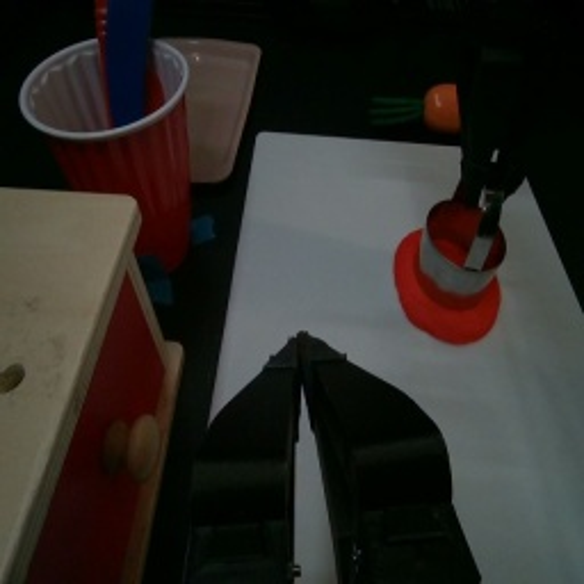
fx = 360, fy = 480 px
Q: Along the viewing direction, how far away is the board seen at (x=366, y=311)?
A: 10 in
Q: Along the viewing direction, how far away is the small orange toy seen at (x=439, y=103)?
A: 14 in
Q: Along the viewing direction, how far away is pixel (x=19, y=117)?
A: 15 in
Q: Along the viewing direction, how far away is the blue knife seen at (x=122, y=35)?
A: 9 in
